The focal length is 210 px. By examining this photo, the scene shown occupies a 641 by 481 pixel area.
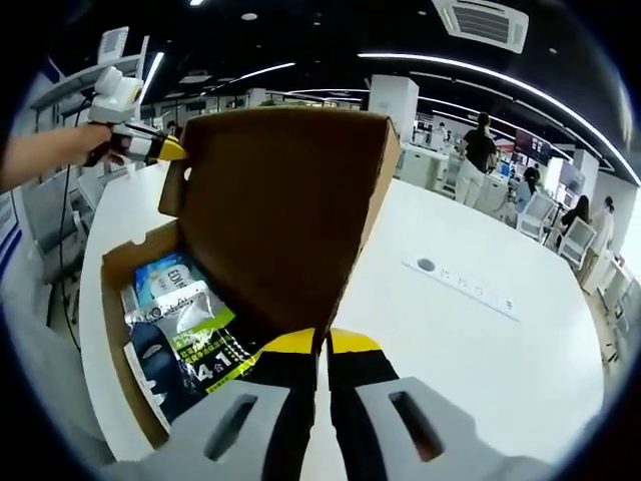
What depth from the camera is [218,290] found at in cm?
22.4

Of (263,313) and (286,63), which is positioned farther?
(286,63)

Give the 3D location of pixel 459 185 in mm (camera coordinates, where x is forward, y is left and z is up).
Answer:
(2158, -1699, 632)

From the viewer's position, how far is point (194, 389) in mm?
111

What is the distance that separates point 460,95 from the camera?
387.0cm

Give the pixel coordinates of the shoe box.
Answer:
[111,272]

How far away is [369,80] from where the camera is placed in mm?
4689

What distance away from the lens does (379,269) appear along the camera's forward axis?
14.59 inches

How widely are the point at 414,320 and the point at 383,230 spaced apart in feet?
0.845

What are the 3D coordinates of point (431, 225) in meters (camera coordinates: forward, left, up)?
(0.542, -0.310, 0.031)

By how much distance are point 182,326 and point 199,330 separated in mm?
21

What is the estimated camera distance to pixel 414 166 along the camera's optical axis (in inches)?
106.40

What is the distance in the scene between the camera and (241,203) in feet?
0.631

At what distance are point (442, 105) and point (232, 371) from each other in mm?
7157

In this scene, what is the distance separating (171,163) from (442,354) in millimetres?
484

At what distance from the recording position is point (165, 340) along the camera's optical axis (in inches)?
5.57

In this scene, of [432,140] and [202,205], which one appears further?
[432,140]

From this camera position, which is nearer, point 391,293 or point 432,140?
point 391,293
